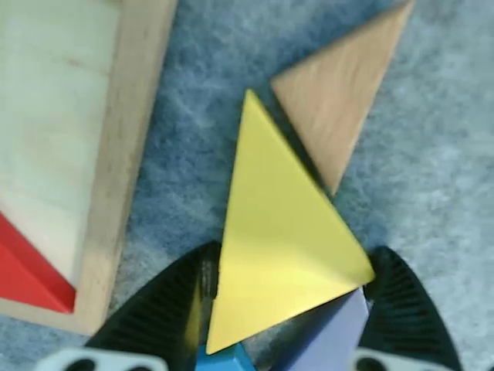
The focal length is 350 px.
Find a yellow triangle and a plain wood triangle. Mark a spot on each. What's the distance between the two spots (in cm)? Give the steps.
Yellow triangle: at (282, 233), depth ≈ 9.8 cm
Plain wood triangle: at (340, 93), depth ≈ 8.0 cm
Gap in the image plane ≈ 3.6 cm
Depth gap = 9.8 − 8.0 = 1.8 cm
Distance = √(gap in the image plane² + depth gap²) = √(3.6² + 1.8²) = 4.0 cm
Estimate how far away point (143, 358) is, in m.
0.073
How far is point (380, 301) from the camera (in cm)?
9.1
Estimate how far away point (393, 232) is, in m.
0.109
